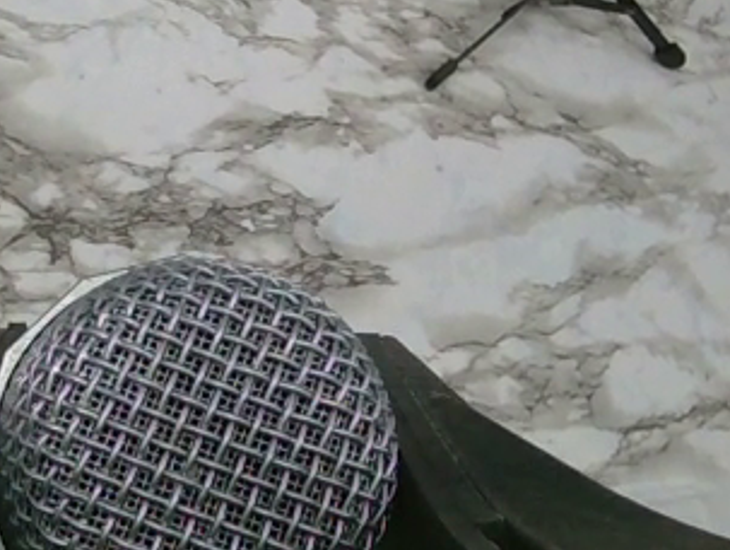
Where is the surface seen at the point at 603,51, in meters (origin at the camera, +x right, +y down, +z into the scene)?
(0.161, -0.153, 0.668)

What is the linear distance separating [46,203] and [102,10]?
0.125m

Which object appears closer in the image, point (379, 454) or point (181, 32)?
point (379, 454)

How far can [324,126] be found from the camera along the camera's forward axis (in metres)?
0.565

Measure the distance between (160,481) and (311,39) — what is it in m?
0.504

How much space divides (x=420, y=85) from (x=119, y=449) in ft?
1.704

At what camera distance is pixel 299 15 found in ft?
1.908

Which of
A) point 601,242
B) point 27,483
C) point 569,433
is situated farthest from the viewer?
point 601,242

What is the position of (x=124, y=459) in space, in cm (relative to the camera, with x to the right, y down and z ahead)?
(-2.7, 2.1, 10.4)

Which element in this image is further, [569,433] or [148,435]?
[569,433]

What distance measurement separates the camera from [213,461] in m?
0.106

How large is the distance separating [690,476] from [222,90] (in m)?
0.361

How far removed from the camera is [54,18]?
517 millimetres

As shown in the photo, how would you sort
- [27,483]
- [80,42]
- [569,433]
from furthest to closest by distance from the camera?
[569,433]
[80,42]
[27,483]

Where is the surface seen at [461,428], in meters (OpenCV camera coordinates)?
(0.010, 0.016, 0.104)

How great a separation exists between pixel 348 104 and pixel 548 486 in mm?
503

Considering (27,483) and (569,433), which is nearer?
(27,483)

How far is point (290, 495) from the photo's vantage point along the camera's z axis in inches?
4.21

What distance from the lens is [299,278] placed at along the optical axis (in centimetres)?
53.1

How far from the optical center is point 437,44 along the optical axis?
0.616m

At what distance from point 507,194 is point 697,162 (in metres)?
0.154

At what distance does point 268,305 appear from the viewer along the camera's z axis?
114mm

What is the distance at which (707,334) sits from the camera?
0.631m
